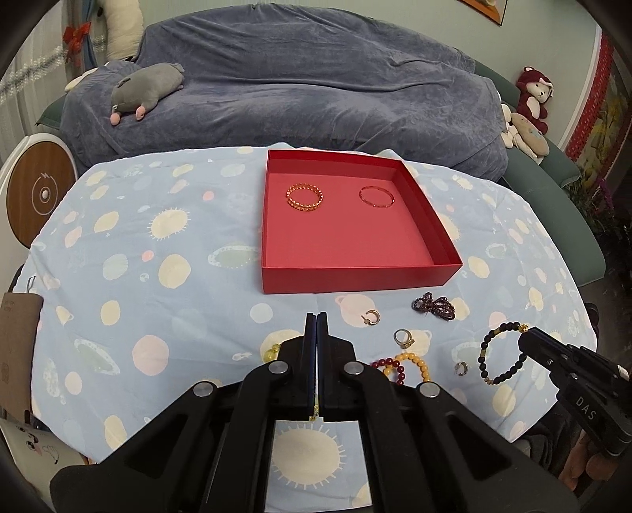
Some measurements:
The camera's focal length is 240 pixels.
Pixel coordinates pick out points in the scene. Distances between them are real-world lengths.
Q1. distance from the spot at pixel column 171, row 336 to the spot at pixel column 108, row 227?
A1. 9.3 in

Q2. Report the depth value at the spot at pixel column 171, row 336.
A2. 8.4 in

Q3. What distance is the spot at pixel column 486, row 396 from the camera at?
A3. 8.2 in

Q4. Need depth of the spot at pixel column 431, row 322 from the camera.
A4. 10.6 in

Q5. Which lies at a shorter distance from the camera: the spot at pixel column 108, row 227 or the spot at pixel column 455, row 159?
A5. The spot at pixel column 108, row 227

